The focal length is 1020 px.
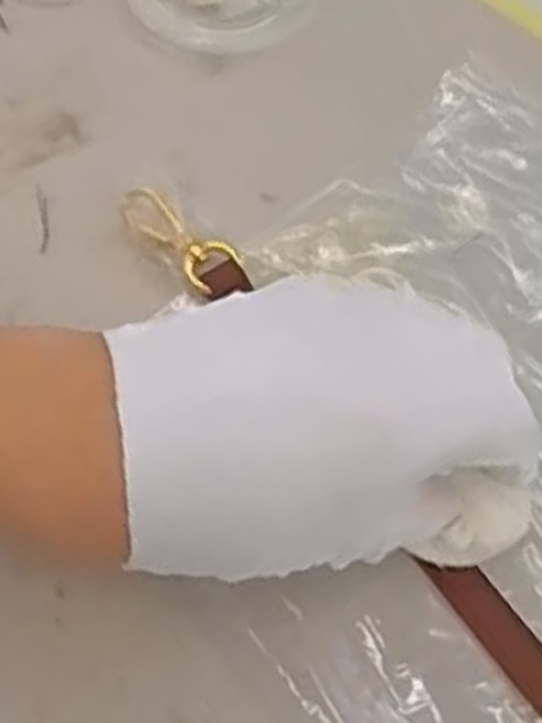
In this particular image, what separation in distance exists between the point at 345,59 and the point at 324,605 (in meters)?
0.246

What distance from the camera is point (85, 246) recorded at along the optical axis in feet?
1.372

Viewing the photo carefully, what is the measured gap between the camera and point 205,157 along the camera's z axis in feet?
1.450

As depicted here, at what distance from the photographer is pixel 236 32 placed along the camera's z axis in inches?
18.51

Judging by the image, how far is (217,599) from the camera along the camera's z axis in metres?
0.353

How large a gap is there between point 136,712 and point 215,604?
0.042m

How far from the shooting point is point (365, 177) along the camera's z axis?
0.431m

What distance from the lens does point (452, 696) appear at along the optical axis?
0.351 metres

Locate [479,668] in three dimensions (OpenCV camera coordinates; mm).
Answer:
(69, 102, 354)

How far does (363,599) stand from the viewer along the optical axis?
14.04 inches

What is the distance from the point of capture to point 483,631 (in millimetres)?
358

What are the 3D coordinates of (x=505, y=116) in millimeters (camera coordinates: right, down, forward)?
(101, -106, 437)

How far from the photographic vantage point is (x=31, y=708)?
0.338 m

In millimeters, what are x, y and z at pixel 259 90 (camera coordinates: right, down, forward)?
(-5, -123, 457)

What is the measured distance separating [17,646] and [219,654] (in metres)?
0.067
